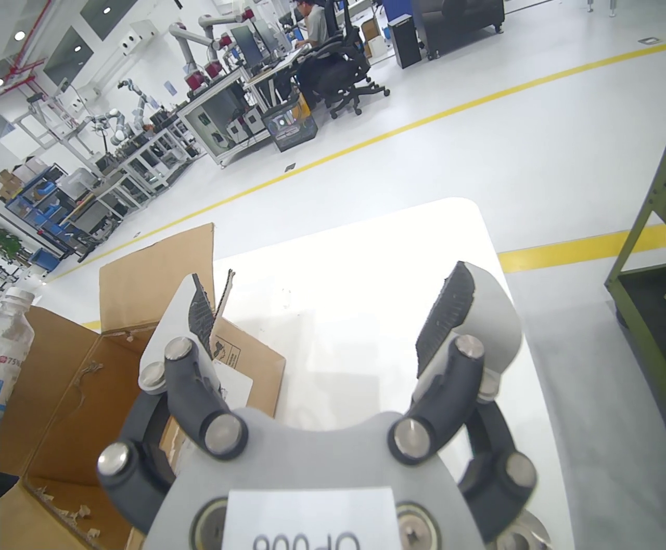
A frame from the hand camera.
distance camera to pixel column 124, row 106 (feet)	16
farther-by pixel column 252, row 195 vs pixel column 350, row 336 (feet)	7
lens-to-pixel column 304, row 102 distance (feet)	8
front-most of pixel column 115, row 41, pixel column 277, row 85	pixel column 277, row 85
